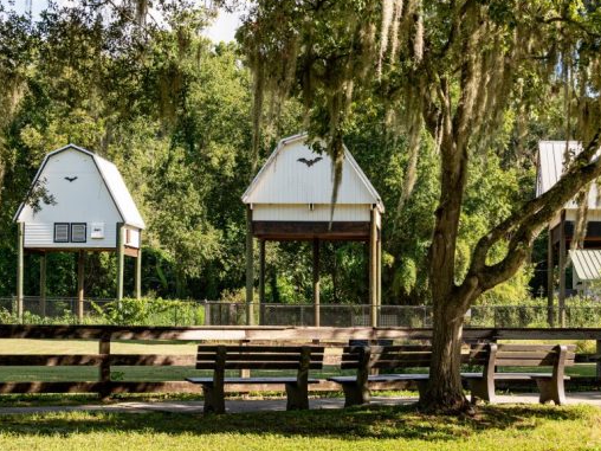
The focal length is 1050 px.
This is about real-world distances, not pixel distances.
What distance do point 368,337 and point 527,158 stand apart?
5854 cm

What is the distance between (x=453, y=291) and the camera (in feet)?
45.5

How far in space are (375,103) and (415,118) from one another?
2474mm

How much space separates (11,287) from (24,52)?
1947 inches

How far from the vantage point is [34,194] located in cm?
2103

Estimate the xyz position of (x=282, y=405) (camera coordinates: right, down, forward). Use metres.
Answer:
(-0.27, 2.61, 15.27)

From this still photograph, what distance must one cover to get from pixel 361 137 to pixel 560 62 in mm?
38326

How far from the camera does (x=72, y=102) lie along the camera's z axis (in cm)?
1918

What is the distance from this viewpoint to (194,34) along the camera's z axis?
16666 millimetres

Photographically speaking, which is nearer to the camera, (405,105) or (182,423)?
(182,423)

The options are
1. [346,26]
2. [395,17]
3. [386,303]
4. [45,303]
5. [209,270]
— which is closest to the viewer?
[395,17]

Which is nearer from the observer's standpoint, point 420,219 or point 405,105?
point 405,105

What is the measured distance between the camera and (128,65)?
17.0 meters

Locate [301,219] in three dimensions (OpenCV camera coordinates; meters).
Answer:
(0.02, -0.21, 38.00)

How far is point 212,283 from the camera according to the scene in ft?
219

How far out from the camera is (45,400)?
638 inches

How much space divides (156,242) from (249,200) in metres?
27.0

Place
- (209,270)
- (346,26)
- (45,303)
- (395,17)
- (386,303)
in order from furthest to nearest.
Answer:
(209,270)
(386,303)
(45,303)
(346,26)
(395,17)

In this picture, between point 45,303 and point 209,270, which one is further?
point 209,270

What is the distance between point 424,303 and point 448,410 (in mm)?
41418

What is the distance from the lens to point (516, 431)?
12119 millimetres

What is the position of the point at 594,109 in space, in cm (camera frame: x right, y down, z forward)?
(414, -163, 1472)

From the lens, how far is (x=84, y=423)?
1247 centimetres
